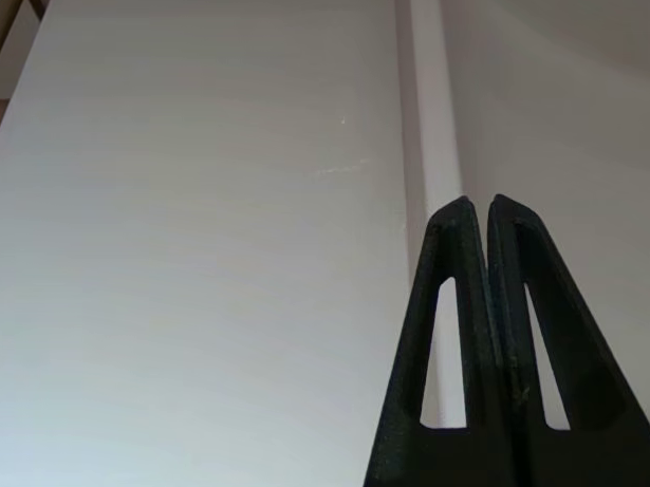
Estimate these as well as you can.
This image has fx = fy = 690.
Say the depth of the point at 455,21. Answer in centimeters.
38.3 centimeters
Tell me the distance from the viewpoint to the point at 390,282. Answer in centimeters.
31.2 centimeters
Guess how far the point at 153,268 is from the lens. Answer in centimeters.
32.3 centimeters
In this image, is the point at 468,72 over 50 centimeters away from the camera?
Nope
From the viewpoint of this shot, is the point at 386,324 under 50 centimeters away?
Yep
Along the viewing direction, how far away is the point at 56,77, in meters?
0.407 meters
